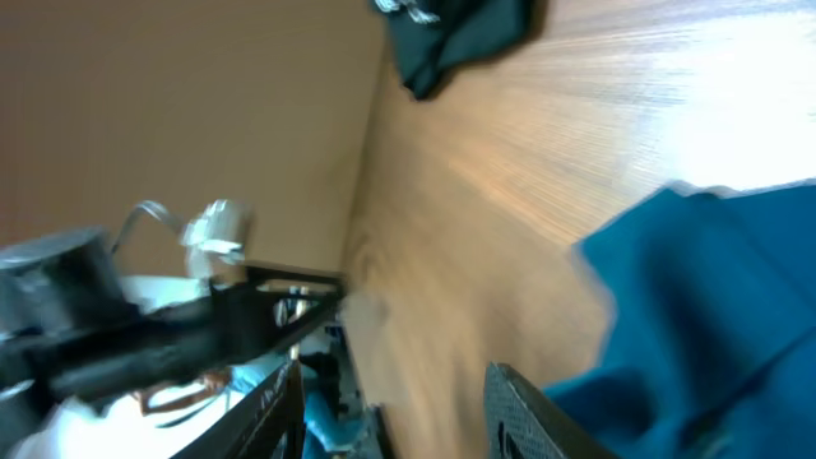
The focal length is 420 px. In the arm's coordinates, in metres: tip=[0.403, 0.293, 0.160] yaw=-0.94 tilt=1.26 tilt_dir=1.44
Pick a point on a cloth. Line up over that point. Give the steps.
Cloth: at (695, 390)
Where the gripper would land: (702, 372)
Offset right in the picture ≈ -0.003 m
Offset up in the picture ≈ -0.005 m
Picture right, in the arm's axes = (cos(yaw), sin(yaw)) = (cos(-0.94), sin(-0.94)) = (0.590, -0.808)
Picture up, in the arm's axes = (-sin(yaw), cos(yaw)) = (0.808, 0.590)
Move = offset right × picture right + offset up × picture up = -0.003 × (0.590, -0.808) + (-0.005) × (0.808, 0.590) = (-0.006, -0.001) m
Goal = tip + move = (0.403, 0.293) + (-0.006, -0.001) = (0.397, 0.292) m
Length of the move = √((-0.006)² + (-0.001)²) = 0.006 m
Already lined up (within 0.02 m)? 0.006 < 0.02, so yes
